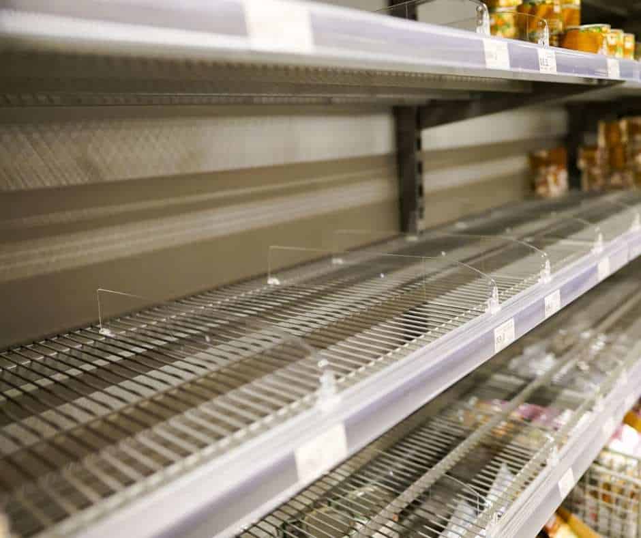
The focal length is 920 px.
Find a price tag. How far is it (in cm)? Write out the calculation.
Position in the image: (321, 453)
Edges: (298, 474), (344, 431)
Apparent size = sqrt((344 - 298)^2 + (474 - 431)^2) = 63 px
Physical size: about 6.9 cm
Distance = focal length * physical size / apparent size = 920 * 6.9 / 63 = 100.8 cm
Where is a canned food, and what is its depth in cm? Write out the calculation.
Position in the image: (586, 38)
Edges: (563, 39), (605, 37)
Apparent size = sqrt((605 - 563)^2 + (39 - 37)^2) = 42 px
Physical size: about 7.0 cm
Distance = focal length * physical size / apparent size = 920 * 7.0 / 42 = 153.3 cm
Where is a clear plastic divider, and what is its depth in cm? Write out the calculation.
Position in the image: (209, 346)
Edges: (100, 319), (333, 377)
Apparent size = sqrt((333 - 100)^2 + (377 - 319)^2) = 240 px
Physical size: about 30.0 cm
Distance = focal length * physical size / apparent size = 920 * 30.0 / 240 = 115.0 cm
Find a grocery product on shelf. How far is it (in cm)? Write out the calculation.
Position in the image: (549, 171)
Edges: (549, 149), (550, 197)
Apparent size = sqrt((550 - 549)^2 + (197 - 149)^2) = 48 px
Physical size: about 11.9 cm
Distance = focal length * physical size / apparent size = 920 * 11.9 / 48 = 228.1 cm
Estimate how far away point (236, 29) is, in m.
0.951
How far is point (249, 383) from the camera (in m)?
1.064
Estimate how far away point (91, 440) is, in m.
0.994
